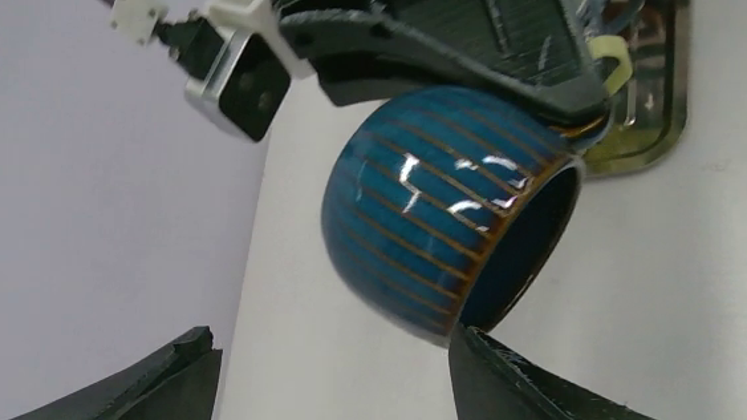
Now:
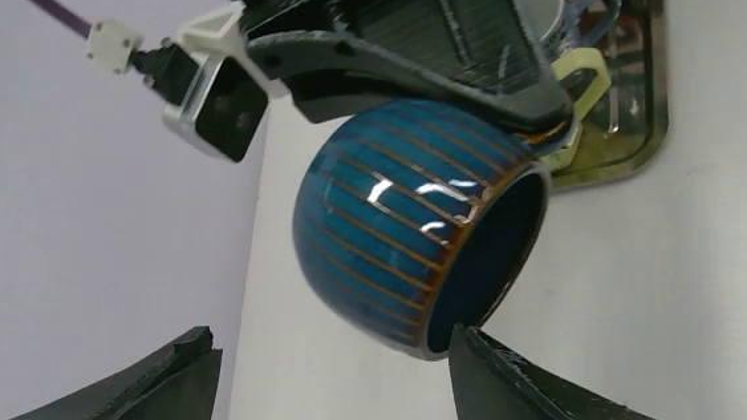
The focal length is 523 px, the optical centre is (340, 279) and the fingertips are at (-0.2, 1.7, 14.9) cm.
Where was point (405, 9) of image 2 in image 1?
out of view
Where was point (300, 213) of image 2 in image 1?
[333, 196]
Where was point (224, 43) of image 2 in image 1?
[253, 19]
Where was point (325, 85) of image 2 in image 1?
[354, 68]
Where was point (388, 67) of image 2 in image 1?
[423, 52]
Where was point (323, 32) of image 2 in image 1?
[359, 12]
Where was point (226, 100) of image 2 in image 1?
[250, 77]
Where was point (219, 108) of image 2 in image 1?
[243, 85]
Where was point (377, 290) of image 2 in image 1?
[411, 277]
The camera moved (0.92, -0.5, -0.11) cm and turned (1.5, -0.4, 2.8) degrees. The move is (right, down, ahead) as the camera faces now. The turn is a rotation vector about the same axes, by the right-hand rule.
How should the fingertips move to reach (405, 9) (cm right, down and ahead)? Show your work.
In image 1: out of view, so can't triangulate
Depth: about 19.3 cm
Right of the camera = (x - centre x) * depth / focal length = (405 - 340) * 19.3 / 523 = 2.4 cm
Down from the camera = (y - centre y) * depth / focal length = (9 - 279) * 19.3 / 523 = -10.0 cm
From the fingertips = (right, down, depth) - fingertips = (2.4, -10.0, 19.3) - (-0.2, 1.7, 14.9) = (2.6, -11.7, 4.4) cm
If I closed now, would that point be between the fingertips? no
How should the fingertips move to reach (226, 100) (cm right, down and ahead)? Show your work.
In image 1: (250, 77)
Lens distortion: small
With the camera's turn undone = (250, 77) rotated by (-1.5, 0.4, -2.8) degrees = (245, 97)
Parallax in x = 245 - 226 = 19 px
Pixels from centre = 245 - 340 = -95 px
Depth = (focal length * move right - pixels from centre * move ahead) / parallax = (523 * 0.92 - (-95) * (-0.11)) / 19 = (481.16 - 10.45) / 19 = 470.71 / 19 = 24.8 cm
Right of the camera = (x - centre x) * depth / focal length = (226 - 340) * 24.8 / 523 = -5.4 cm
Down from the camera = (y - centre y) * depth / focal length = (100 - 279) * 24.8 / 523 = -8.5 cm
From the fingertips = (right, down, depth) - fingertips = (-5.4, -8.5, 24.8) - (-0.2, 1.7, 14.9) = (-5.2, -10.2, 9.9) cm
If I closed now, would that point be between the fingertips? no
